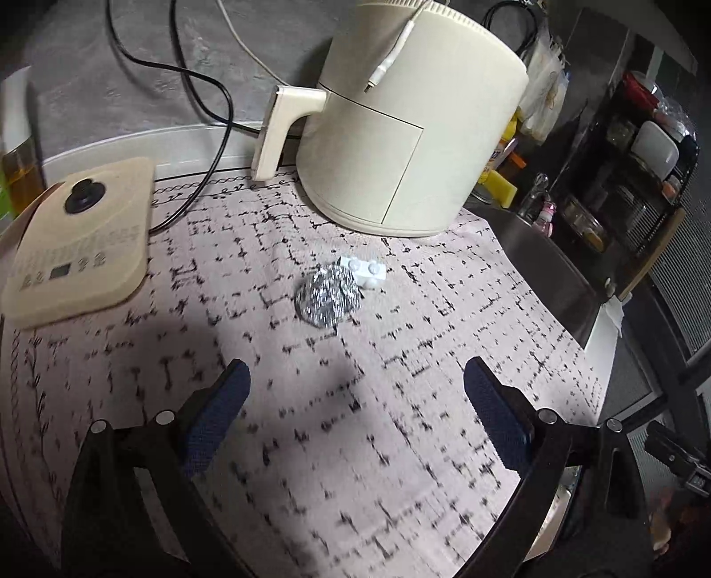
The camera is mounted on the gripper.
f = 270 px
Does the crumpled foil ball or the point at [288, 69] sit farther from the camera?
=> That's the point at [288, 69].
I want to know how far the point at [287, 461] is from the cream appliance at [400, 133].
=> It's about 0.261 metres.
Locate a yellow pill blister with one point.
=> I can't see the yellow pill blister here.
